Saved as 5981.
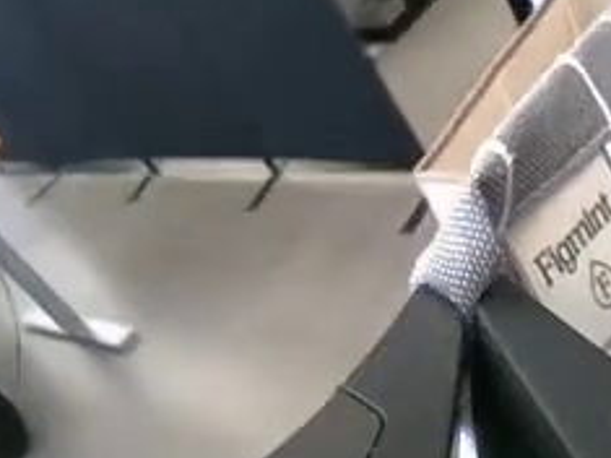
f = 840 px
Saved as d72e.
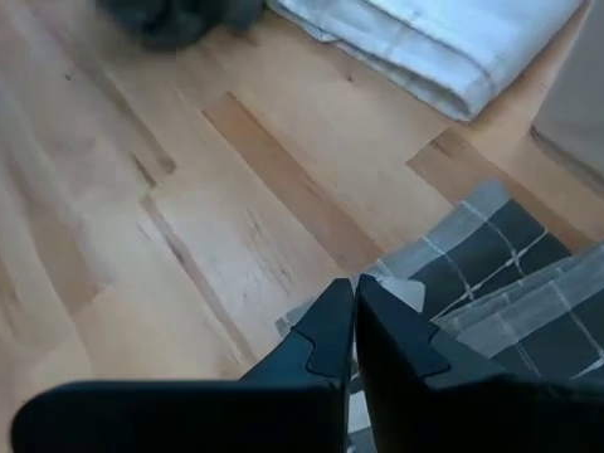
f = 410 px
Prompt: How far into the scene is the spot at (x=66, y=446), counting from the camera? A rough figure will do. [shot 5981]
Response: 9 ft

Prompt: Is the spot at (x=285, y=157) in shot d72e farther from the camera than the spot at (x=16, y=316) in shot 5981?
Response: no

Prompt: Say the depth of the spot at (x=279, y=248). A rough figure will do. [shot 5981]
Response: 9 ft

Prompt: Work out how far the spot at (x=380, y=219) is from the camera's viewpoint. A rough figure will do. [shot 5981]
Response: 9 ft

